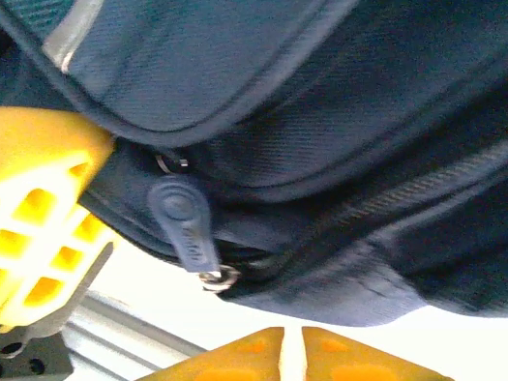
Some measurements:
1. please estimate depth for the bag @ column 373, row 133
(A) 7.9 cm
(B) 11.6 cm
(A) 7.9 cm
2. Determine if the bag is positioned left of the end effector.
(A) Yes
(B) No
(B) No
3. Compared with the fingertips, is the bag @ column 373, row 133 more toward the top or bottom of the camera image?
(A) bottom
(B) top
(B) top
